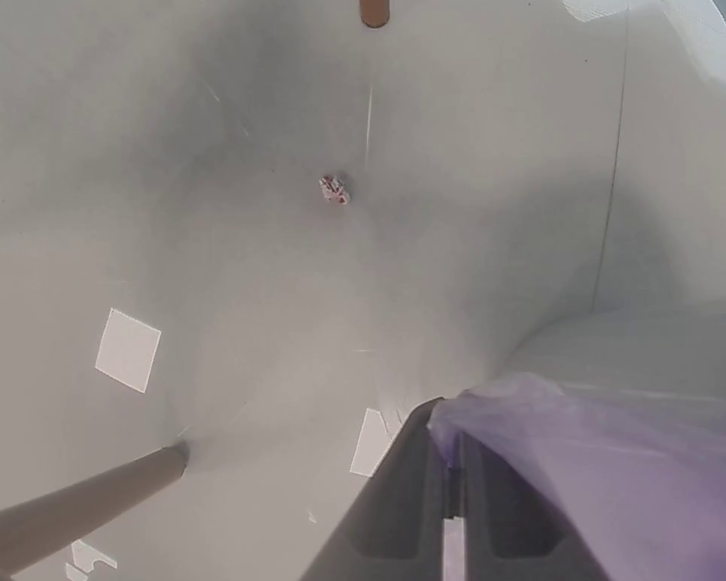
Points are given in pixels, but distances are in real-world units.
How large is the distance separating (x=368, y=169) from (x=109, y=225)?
0.236m

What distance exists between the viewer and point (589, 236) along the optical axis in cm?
30.1

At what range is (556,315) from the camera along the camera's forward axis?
300 mm

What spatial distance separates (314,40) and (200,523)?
43.6 centimetres

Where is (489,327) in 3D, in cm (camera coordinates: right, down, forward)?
(10.0, 3.2, 30.3)

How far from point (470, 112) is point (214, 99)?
236 millimetres

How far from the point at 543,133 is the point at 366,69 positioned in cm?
17.8

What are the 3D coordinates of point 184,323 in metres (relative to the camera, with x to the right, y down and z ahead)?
(-0.145, 0.030, 0.315)

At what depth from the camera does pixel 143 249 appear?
0.319 metres

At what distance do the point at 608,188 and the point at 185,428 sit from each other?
42.0 cm

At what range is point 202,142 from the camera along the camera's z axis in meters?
0.322

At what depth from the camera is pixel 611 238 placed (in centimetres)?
29.9

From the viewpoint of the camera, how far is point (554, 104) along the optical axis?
0.308 meters

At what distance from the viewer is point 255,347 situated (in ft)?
1.021

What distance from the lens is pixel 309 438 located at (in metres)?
0.306

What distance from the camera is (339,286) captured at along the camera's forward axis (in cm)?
31.1

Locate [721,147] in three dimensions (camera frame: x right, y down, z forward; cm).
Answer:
(39.7, -14.2, 29.4)

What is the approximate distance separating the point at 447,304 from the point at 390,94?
0.625 ft
